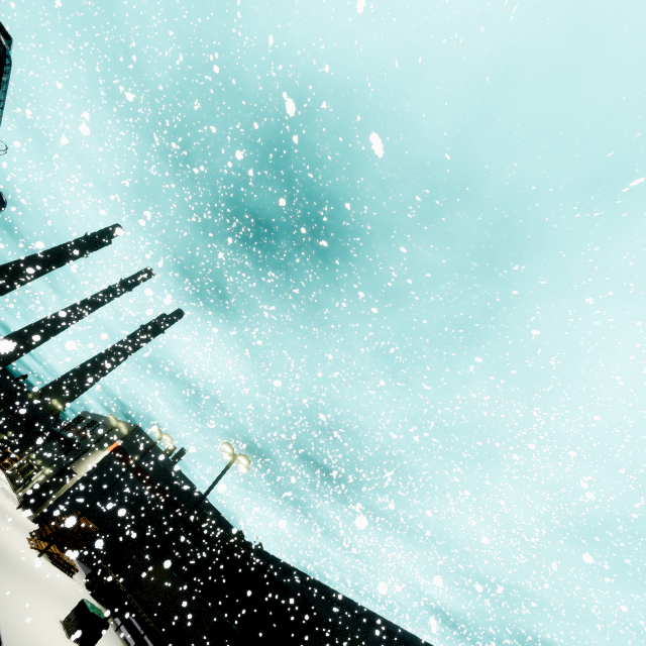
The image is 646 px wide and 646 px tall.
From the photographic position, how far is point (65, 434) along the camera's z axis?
41594 millimetres

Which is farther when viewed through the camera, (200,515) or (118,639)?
(200,515)

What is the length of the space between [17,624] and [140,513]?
27063mm

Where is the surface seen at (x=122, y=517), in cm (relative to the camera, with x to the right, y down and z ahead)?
(-2101, 2038, 3388)

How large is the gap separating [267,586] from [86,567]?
1754 centimetres

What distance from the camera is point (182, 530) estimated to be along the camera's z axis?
3819 centimetres

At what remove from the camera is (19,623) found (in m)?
11.8

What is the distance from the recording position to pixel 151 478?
119 ft

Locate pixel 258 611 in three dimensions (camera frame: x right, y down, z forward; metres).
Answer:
(-5.34, 23.99, 26.89)

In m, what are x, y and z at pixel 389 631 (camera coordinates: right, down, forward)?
(5.87, 27.36, 28.66)

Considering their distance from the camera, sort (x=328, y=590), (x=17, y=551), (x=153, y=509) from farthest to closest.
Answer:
1. (x=153, y=509)
2. (x=328, y=590)
3. (x=17, y=551)

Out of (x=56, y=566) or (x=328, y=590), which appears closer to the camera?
(x=56, y=566)

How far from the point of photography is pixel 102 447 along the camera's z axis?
35969mm

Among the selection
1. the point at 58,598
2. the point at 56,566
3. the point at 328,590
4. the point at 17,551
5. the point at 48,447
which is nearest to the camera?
the point at 58,598

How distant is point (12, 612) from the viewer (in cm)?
1206

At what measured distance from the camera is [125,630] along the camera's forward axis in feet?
75.3

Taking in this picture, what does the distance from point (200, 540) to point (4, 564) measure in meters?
28.6

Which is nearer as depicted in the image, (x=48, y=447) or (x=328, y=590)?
(x=328, y=590)

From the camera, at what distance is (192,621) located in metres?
21.5

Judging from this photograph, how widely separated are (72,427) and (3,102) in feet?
144

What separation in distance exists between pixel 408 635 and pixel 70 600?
26216mm

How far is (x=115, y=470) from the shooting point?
111 feet

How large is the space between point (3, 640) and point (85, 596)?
15010 millimetres
